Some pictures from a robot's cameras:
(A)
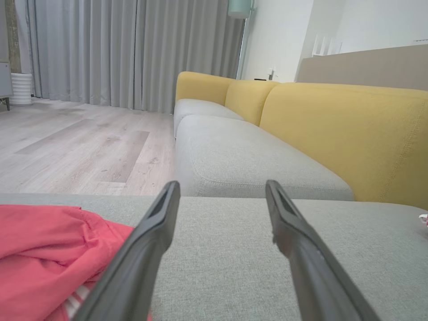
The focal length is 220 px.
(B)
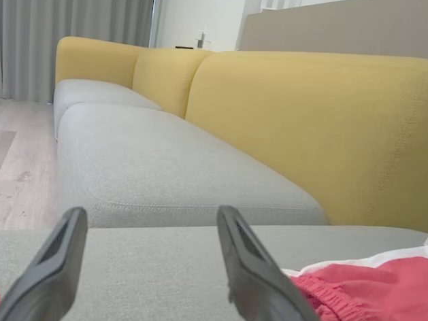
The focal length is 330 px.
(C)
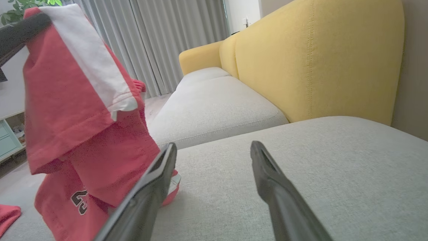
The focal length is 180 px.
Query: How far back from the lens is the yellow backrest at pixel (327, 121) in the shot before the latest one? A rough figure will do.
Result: 90 centimetres
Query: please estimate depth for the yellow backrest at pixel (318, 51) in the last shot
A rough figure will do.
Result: 51 centimetres
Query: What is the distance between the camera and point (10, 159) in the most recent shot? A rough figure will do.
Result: 194 centimetres
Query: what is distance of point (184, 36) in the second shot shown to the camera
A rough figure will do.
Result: 265 centimetres
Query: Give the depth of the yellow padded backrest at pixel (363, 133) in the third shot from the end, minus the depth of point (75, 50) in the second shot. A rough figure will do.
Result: -179 centimetres
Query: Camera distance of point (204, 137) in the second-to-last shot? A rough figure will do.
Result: 113 centimetres
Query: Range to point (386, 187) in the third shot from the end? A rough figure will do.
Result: 66 centimetres
